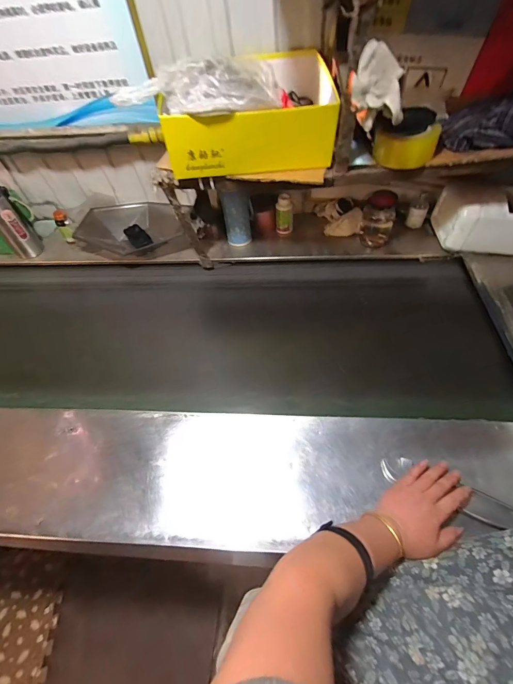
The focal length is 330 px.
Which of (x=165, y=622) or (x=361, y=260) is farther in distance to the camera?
(x=165, y=622)

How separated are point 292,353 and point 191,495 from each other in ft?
1.258

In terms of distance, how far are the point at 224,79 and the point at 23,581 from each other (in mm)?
1666

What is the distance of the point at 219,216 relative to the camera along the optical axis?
97.7 centimetres

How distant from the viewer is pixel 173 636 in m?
1.035

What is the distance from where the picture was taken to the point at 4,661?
40.57 inches

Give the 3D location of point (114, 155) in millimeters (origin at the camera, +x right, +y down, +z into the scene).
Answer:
(-411, -539, 941)

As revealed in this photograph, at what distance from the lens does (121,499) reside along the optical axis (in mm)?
559

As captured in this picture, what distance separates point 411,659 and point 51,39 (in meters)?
1.261

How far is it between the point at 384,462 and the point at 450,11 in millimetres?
873

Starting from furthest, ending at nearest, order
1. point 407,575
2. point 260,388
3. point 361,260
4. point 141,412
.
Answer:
point 361,260 → point 260,388 → point 141,412 → point 407,575

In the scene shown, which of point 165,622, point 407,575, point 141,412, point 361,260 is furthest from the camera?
point 165,622

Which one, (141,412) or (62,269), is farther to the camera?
(62,269)

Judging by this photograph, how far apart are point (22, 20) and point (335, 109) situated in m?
0.711

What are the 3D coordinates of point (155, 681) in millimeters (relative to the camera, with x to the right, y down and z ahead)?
(-307, 1034, 992)

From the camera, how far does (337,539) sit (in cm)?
37.6

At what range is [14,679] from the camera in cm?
100.9

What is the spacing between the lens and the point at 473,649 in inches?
14.02

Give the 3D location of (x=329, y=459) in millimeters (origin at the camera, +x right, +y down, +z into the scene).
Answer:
(132, 214, 590)

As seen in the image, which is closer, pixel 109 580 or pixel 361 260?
pixel 361 260

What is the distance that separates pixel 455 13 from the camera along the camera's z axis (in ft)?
2.085

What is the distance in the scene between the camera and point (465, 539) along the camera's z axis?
0.491 meters

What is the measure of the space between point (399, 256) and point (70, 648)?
1.598 m
